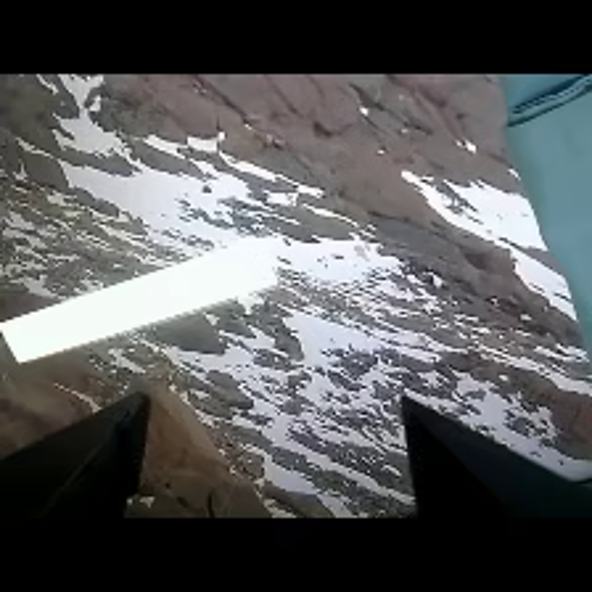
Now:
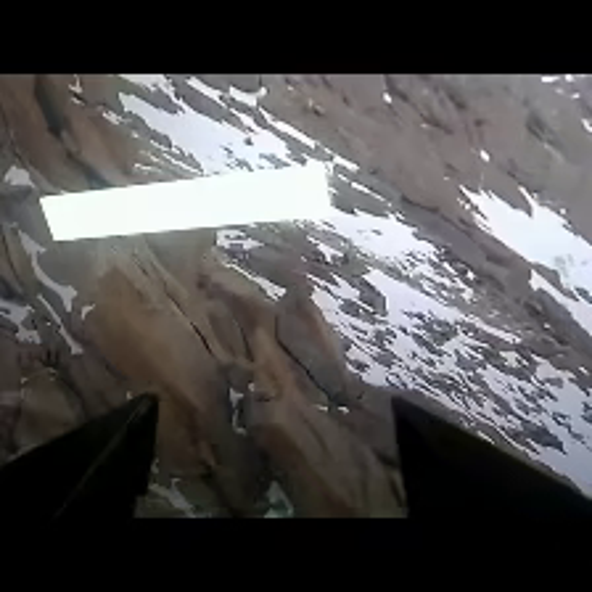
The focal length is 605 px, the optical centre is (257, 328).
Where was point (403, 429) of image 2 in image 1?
on the gripper
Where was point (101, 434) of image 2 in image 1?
on the gripper
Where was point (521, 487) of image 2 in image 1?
on the gripper
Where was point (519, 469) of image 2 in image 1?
on the gripper
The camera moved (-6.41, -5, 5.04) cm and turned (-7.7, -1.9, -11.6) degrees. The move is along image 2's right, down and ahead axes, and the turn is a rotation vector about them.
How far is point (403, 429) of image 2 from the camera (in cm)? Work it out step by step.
Match in image 1: it moves with the camera, so can't triangulate
Estimated depth ≈ 15.6 cm
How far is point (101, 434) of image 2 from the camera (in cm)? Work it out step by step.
Match in image 1: it moves with the camera, so can't triangulate
Estimated depth ≈ 13.1 cm
